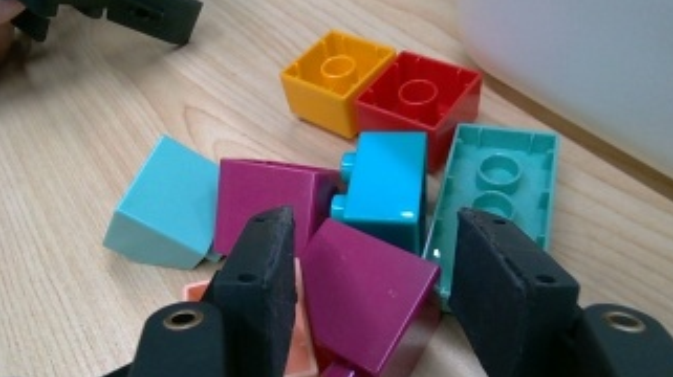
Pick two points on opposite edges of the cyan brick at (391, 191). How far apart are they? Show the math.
True span ≈ 2.0 cm
Endpoints: (347, 189), (425, 193)
Span in pixels = √((425 - 347)² + (193 - 189)²) = 78 px
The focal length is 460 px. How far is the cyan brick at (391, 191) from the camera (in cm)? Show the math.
Distance from the camera = focal length × true span / span in pixels = 460 × 2.0 / 78 = 11.8 cm
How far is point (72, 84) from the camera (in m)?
0.231
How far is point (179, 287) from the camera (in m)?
0.148
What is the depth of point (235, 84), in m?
0.208
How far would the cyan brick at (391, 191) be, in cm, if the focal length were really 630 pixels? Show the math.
Distance from the camera = focal length × true span / span in pixels = 630 × 2.0 / 78 = 16.2 cm
